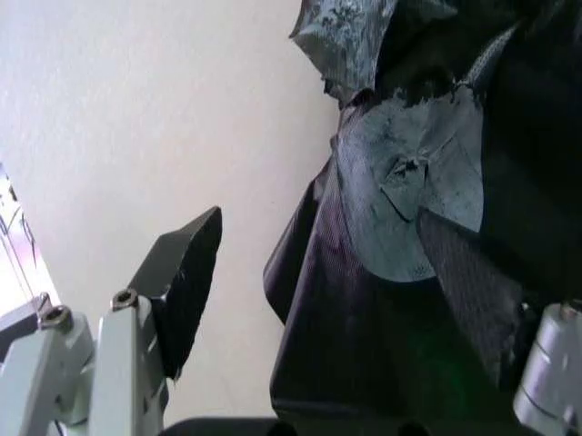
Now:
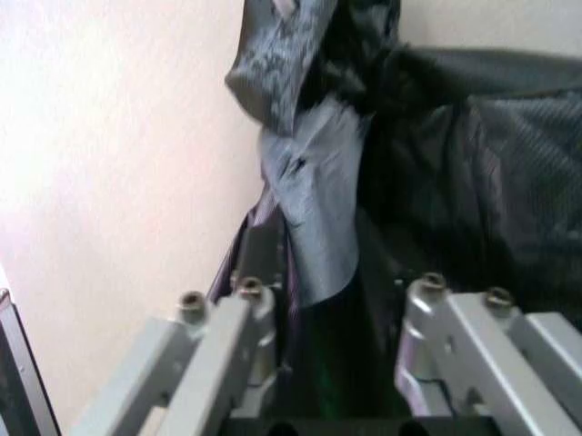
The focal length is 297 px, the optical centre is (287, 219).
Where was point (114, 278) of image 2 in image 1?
hidden
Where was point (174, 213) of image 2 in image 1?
[221, 196]
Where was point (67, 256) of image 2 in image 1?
[109, 251]
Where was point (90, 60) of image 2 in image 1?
[128, 51]
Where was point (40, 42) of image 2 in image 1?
[76, 40]
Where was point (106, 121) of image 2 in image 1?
[147, 110]
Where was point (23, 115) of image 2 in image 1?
[60, 117]
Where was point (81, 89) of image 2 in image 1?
[119, 82]
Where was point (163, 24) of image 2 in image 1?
[205, 3]
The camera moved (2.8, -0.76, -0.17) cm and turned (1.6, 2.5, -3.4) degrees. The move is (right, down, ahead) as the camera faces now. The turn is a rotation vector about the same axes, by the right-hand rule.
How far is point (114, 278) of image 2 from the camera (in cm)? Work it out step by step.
Match in image 1: hidden, so can't triangulate
Depth ≈ 29.9 cm
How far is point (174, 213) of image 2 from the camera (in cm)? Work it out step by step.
Match in image 1: (221, 196)
Lens distortion: small
Without the rotation = (221, 196) rotated by (-1.6, -2.5, 3.4) degrees = (209, 200)
Disparity in x = 209 − 174 = 35 px
Pixels from centre = 209 − 287 = -78 px
Depth = (focal length × move right − pixels from centre × move ahead) / disparity = (297 × 2.8 − (-78) × (-0.17)) / 35 = (831.6 − 13.26) / 35 = 818.34 / 35 = 23.4 cm
